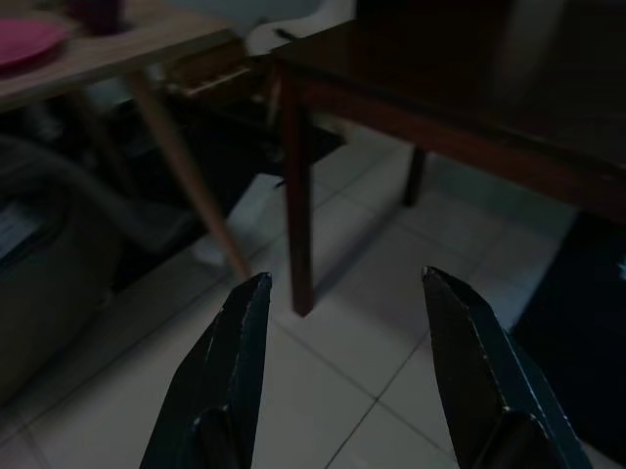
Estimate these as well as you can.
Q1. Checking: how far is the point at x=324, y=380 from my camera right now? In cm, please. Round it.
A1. approx. 88 cm

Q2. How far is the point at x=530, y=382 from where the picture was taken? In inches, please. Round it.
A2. approx. 3 in

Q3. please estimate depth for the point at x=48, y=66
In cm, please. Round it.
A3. approx. 53 cm

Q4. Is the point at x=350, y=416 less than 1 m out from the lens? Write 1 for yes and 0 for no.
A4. 1

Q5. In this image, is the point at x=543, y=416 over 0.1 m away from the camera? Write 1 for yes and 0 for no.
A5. 0

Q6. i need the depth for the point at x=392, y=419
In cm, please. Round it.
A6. approx. 82 cm

